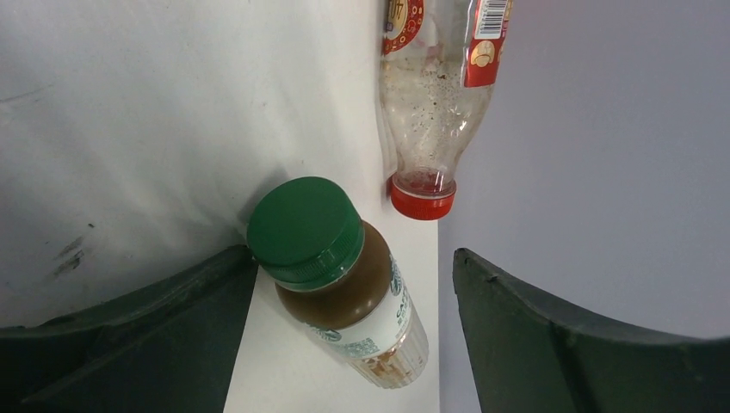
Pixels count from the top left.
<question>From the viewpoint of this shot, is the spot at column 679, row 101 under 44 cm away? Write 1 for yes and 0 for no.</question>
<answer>1</answer>
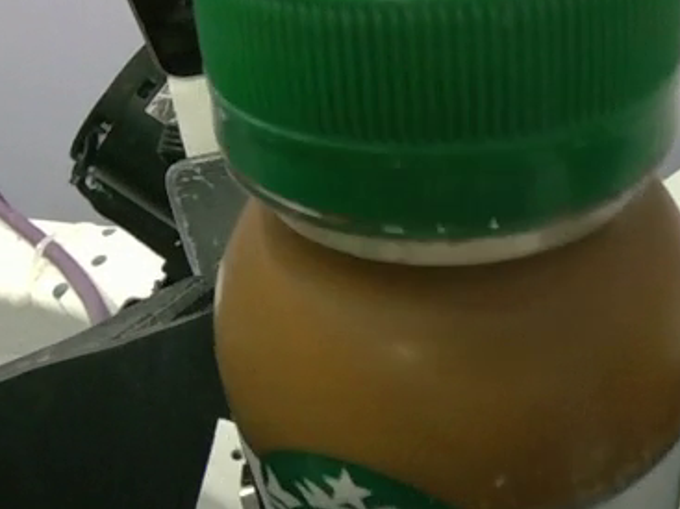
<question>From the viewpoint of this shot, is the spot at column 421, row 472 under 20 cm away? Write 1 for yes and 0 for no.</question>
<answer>1</answer>
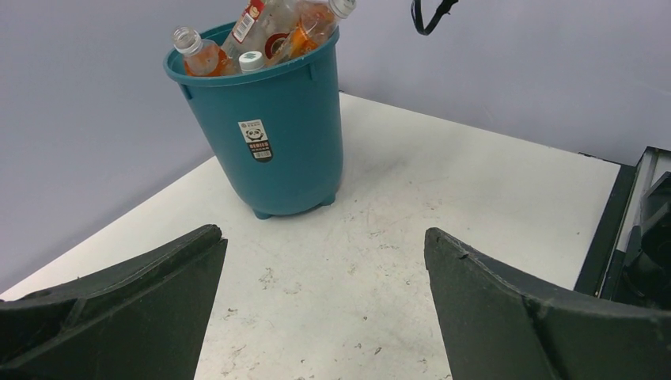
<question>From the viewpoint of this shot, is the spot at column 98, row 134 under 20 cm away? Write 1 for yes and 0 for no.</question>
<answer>0</answer>
